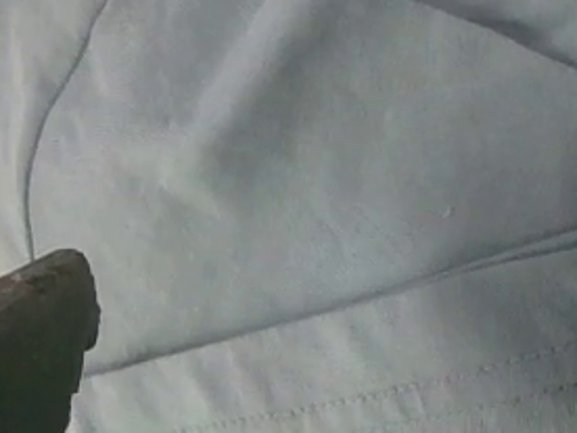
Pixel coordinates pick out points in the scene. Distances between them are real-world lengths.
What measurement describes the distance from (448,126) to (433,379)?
47 millimetres

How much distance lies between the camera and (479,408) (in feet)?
0.53

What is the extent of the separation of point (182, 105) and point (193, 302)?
4.4 centimetres

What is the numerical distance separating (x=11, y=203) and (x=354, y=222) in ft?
0.36

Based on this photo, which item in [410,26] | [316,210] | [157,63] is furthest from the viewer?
[157,63]

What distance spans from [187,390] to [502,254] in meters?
0.08

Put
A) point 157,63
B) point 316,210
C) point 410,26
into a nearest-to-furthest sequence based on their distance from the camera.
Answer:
point 410,26 < point 316,210 < point 157,63

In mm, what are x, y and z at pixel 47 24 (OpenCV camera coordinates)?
(-60, -49, 231)

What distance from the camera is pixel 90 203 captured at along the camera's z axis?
0.728 ft

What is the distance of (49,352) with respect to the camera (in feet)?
0.44

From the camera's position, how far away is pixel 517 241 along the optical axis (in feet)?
0.51

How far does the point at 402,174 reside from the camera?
16.9 cm

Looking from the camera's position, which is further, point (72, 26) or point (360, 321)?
point (72, 26)

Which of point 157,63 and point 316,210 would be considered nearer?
point 316,210

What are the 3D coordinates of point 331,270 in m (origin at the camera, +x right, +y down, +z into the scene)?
(0.009, 0.011, 0.184)

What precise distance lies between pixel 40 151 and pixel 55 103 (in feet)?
0.04

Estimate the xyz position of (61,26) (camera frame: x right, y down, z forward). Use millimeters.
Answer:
(-55, -48, 228)

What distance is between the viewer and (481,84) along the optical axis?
154mm

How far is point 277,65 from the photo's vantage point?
17.9cm

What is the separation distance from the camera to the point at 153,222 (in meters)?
0.21

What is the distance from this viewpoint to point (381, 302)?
0.568 feet

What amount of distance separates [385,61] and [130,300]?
88 mm
